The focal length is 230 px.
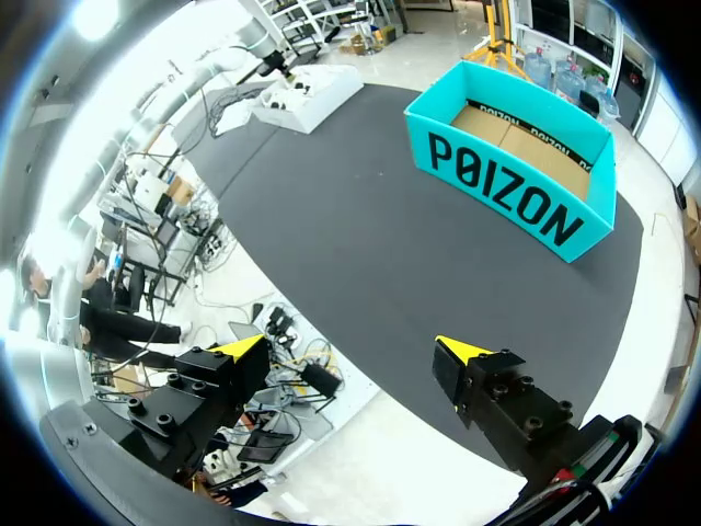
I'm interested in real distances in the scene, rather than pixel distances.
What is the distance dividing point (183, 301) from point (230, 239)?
85.7 cm

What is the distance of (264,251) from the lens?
1.849 ft

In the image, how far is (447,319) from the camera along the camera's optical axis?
1.214ft

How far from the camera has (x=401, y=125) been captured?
0.543m

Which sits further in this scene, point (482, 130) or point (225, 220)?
point (225, 220)

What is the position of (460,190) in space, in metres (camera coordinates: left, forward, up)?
(-0.226, 0.432, 0.142)

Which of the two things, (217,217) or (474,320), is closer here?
(474,320)

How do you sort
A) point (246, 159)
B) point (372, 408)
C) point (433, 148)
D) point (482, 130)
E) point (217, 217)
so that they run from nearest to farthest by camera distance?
point (433, 148)
point (482, 130)
point (246, 159)
point (372, 408)
point (217, 217)

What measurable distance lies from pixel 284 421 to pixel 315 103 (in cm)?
123.2

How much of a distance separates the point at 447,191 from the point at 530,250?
0.212 meters

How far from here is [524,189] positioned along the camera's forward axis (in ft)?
0.925

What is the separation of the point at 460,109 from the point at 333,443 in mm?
1565

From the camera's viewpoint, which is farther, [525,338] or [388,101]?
[388,101]

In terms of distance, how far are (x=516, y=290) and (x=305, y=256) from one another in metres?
0.440

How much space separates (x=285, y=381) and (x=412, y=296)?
94.6cm

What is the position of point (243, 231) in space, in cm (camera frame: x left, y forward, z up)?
(31.4, 62.0, 7.8)

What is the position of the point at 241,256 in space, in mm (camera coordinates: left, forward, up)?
(859, 1664, 12)

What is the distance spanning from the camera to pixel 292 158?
645 millimetres

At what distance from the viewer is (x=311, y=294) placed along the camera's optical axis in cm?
47.7

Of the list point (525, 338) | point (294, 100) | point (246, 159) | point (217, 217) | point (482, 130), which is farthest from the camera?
point (217, 217)

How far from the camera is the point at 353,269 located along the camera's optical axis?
18.18 inches

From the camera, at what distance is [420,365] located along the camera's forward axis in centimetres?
36.2

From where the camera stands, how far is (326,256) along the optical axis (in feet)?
1.614
